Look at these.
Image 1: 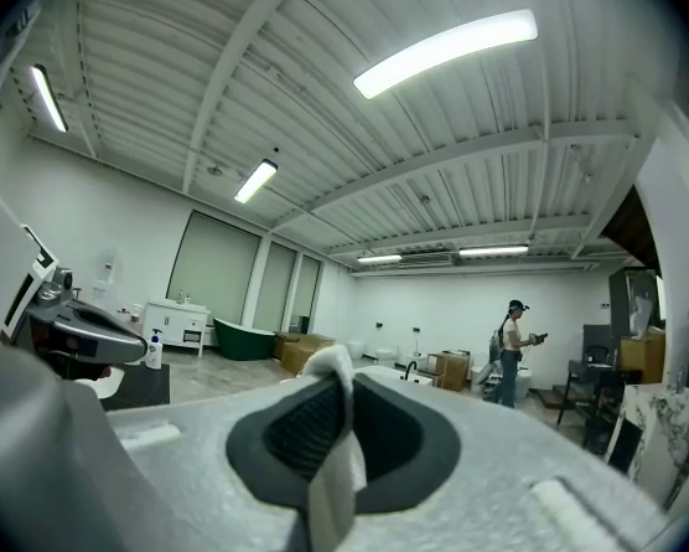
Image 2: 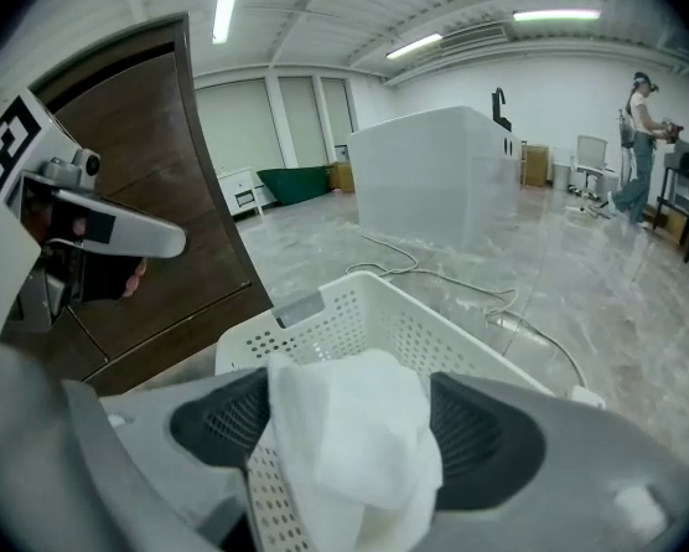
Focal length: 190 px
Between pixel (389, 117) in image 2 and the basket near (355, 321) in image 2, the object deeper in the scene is pixel (389, 117) in image 2.
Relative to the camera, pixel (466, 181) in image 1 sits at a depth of 7 feet.
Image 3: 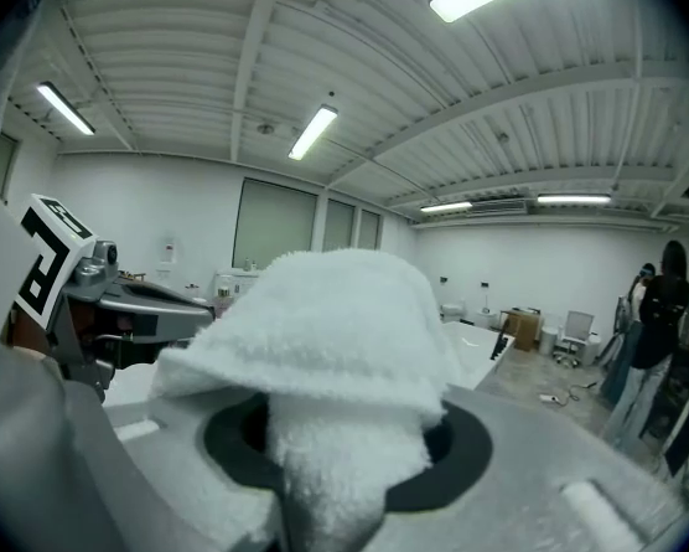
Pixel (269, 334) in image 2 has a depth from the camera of 1 foot.
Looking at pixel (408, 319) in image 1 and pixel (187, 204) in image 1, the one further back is pixel (408, 319) in image 1.
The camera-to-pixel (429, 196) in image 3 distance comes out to 12 feet.
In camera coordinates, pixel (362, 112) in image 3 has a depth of 6 feet.
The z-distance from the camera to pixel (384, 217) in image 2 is 3 feet.
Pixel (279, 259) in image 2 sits 3 feet from the camera.
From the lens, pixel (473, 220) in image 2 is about 2 feet away.
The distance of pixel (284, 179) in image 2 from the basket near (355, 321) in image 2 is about 10 feet.
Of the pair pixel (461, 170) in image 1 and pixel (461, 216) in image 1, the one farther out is pixel (461, 216) in image 1.
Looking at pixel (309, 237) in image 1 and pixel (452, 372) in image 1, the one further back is pixel (309, 237) in image 1.
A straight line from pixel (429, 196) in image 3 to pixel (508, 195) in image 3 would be 5 feet long.
